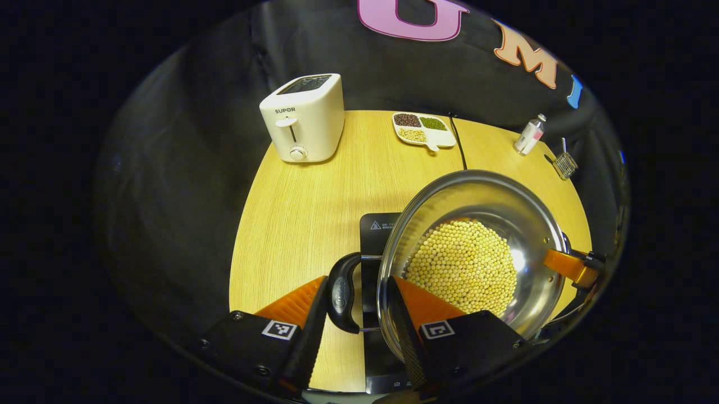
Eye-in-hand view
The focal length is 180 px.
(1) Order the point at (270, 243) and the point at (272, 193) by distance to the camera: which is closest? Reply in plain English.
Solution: That would be the point at (270, 243).
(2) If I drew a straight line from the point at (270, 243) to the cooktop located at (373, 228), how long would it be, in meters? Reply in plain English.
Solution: Just about 0.174 m.
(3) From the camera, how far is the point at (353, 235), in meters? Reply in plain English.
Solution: It's roughly 0.276 m from the lens.
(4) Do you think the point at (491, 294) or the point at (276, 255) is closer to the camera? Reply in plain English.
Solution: The point at (491, 294) is closer.
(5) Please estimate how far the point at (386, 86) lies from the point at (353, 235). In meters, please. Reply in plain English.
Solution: It comes to 0.466 m.
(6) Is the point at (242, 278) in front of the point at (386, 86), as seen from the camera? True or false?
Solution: True.
